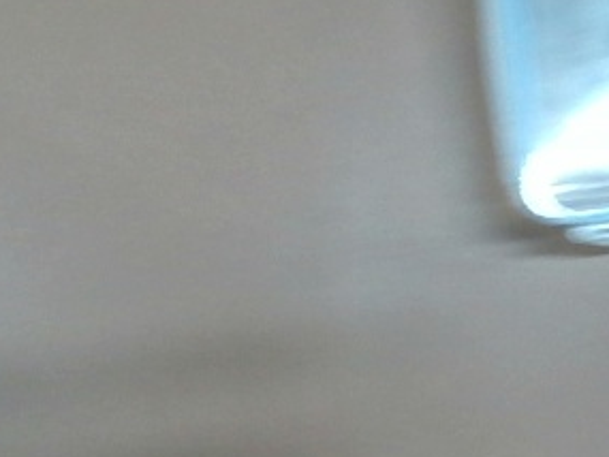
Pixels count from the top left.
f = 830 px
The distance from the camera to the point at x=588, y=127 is 0.443 m.
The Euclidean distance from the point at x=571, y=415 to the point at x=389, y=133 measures 0.199 m.
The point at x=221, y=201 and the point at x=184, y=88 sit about 0.072 m from each other.
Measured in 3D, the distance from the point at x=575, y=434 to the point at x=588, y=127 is 0.181 m.
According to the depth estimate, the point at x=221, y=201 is 0.506 m from the camera.
